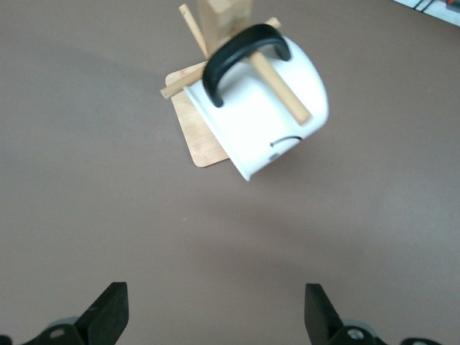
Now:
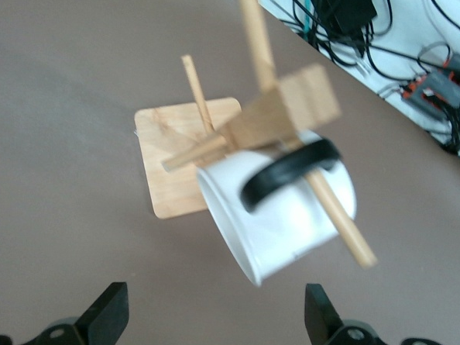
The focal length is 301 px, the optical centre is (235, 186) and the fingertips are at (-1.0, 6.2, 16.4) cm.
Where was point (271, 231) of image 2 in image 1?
[242, 123]
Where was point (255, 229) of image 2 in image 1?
[227, 122]
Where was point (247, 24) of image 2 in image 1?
out of view
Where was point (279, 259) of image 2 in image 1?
[261, 155]
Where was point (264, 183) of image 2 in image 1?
[214, 71]
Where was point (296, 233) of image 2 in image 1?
[268, 125]
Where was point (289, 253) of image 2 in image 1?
[268, 146]
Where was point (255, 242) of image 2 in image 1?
[230, 134]
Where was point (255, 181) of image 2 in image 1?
[207, 71]
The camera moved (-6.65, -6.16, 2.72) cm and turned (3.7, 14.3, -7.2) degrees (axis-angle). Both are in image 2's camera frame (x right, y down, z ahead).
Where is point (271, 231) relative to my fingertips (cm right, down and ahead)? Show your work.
Same point in image 1: (242, 123)
Lens distortion: small
With the camera's turn undone = (242, 123) rotated by (-3.7, -14.3, 7.2) degrees = (173, 139)
Parallax in x = 173 − 271 = -98 px
Pixels from centre = 173 − 235 = -62 px
Depth = (focal length × move right − pixels from centre × move ahead) / parallax = (301 × (-6.65) − (-62) × 2.72) / (-98) = (-2001.65 − (-168.64)) / (-98) = -1833.01 / (-98) = 18.7 cm
Right of the camera = (x − centre x) × depth / focal length = (271 − 235) × 18.7 / 301 = 2.2 cm
Down from the camera = (y − centre y) × depth / focal length = (231 − 186) × 18.7 / 301 = 2.8 cm
Offset = (right, down, depth) − fingertips = (2.2, 2.8, 18.7) − (-1.0, 6.2, 16.4) = (3.2, -3.4, 2.3) cm
Between the fingers? no
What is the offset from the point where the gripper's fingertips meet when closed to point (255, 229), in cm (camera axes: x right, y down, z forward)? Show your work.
Same point in image 1: (227, 122)
Lens distortion: small
With the camera's turn undone = (227, 122) rotated by (-3.7, -14.3, 7.2) degrees = (158, 135)
Parallax in x = 158 − 255 = -97 px
Pixels from centre = 158 − 235 = -77 px
Depth = (focal length × move right − pixels from centre × move ahead) / parallax = (301 × (-6.65) − (-77) × 2.72) / (-97) = (-2001.65 − (-209.44)) / (-97) = -1792.21 / (-97) = 18.5 cm
Right of the camera = (x − centre x) × depth / focal length = (255 − 235) × 18.5 / 301 = 1.2 cm
Down from the camera = (y − centre y) × depth / focal length = (229 − 186) × 18.5 / 301 = 2.6 cm
Offset = (right, down, depth) − fingertips = (1.2, 2.6, 18.5) − (-1.0, 6.2, 16.4) = (2.2, -3.6, 2.1) cm
Between the fingers? no
